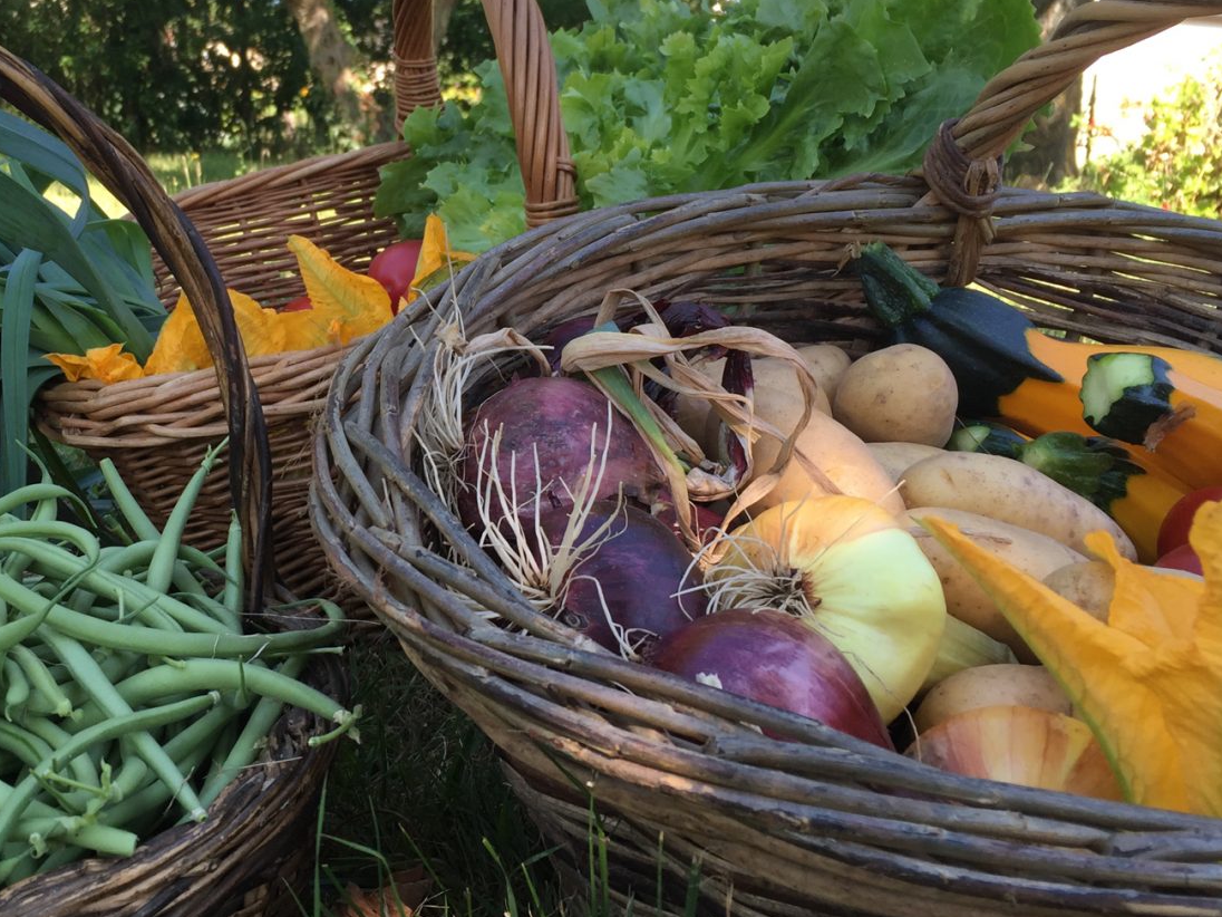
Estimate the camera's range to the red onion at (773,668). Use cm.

It's 47 centimetres away.

